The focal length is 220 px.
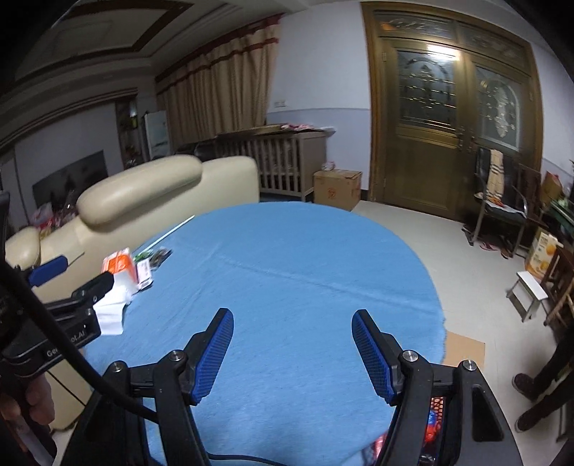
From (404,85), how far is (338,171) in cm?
132.3

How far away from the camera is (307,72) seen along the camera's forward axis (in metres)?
1.92

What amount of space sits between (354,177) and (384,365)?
2309mm

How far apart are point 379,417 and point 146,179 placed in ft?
2.30

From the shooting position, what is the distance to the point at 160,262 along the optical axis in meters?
0.54

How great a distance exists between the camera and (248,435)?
205mm

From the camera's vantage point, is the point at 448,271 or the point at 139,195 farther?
the point at 448,271

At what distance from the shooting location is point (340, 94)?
1939 millimetres

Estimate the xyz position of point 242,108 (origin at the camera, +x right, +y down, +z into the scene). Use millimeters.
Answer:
(-624, -1899, 2408)

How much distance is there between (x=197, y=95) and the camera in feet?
8.16

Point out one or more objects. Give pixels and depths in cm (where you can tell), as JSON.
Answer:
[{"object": "orange packet", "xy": [120, 267]}, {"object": "cardboard box", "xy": [338, 187], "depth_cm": 213.5}, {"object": "white stool", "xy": [530, 294]}, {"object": "chair", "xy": [506, 215]}]

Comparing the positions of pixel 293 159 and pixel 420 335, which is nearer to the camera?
pixel 420 335

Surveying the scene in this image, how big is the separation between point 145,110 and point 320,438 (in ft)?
15.56

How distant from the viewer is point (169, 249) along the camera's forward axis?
0.60 meters

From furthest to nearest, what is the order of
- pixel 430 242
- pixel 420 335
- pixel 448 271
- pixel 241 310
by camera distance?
pixel 430 242 > pixel 448 271 > pixel 241 310 > pixel 420 335

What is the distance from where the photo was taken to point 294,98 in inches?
85.29

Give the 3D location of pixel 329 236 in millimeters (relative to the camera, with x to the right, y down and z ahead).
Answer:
(113, -47, 621)

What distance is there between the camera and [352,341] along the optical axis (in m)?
0.33
